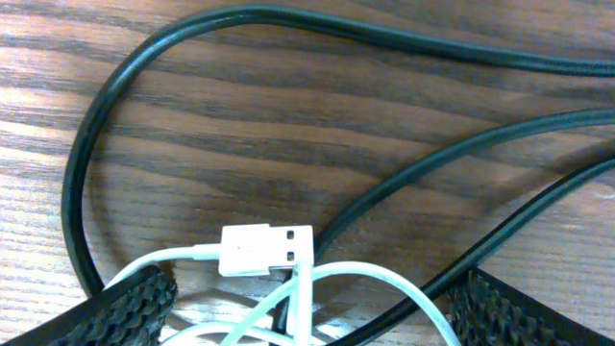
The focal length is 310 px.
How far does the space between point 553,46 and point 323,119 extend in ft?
0.206

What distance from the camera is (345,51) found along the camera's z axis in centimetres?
8.0

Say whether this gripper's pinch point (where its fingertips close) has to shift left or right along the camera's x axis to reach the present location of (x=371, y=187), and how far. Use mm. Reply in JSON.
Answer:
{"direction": "right", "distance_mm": 18}

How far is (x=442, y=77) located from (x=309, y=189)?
0.046 meters

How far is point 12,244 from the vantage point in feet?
0.299

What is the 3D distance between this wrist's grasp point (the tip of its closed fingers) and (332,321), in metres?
0.015

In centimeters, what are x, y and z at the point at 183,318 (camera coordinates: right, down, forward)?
(-3.9, 4.5, 9.5)

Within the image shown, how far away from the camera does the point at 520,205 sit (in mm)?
89

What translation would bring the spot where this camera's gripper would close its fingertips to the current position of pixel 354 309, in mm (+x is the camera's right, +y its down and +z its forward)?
(15, 9, 1)

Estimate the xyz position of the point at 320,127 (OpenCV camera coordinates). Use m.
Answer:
(0.003, -0.012, 0.085)

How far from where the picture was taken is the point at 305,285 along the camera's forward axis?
0.077m

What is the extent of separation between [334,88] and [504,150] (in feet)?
0.164

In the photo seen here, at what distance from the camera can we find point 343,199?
88 millimetres

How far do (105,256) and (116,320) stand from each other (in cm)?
2.8

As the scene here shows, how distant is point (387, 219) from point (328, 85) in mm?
41

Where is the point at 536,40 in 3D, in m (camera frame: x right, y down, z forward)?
(0.059, -0.034, 0.080)

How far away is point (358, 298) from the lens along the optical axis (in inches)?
3.77

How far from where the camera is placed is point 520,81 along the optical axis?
0.269ft

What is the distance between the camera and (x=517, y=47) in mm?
80

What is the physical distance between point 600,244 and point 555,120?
4.2 centimetres

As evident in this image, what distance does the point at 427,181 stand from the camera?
0.088 metres
